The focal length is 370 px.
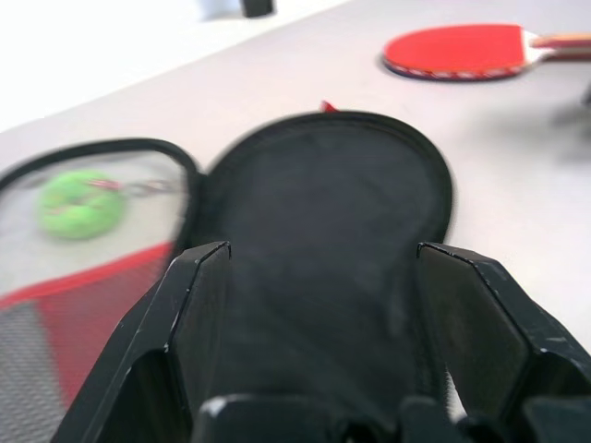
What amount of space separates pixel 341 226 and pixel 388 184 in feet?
0.16

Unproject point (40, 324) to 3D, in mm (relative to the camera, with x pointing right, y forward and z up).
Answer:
(-139, 199, -55)

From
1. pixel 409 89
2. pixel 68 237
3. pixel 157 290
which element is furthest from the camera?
pixel 409 89

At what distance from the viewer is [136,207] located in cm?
27.3

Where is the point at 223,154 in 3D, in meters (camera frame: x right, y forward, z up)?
(-0.057, 0.297, 0.057)

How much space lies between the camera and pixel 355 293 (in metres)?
0.19

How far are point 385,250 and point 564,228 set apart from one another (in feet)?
0.34

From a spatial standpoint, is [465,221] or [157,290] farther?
[465,221]

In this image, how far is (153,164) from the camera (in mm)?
313

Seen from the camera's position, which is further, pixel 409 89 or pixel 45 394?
pixel 409 89

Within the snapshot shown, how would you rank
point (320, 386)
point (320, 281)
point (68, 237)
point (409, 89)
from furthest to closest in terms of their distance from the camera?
point (409, 89)
point (68, 237)
point (320, 281)
point (320, 386)

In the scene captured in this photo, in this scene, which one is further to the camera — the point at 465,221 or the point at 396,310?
the point at 465,221

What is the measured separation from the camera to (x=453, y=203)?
0.22m

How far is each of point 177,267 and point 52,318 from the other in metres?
0.17

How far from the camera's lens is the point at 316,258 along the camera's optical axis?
0.21 meters

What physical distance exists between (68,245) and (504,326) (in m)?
0.27

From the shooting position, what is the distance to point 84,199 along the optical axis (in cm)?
27.9

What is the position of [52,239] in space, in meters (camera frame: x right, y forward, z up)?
(-0.172, 0.259, -0.011)

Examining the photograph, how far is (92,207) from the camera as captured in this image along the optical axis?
0.27 metres

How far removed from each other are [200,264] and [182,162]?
0.731 ft

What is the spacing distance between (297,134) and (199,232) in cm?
12.9

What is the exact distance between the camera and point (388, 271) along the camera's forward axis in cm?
19.3

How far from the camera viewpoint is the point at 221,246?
0.10m
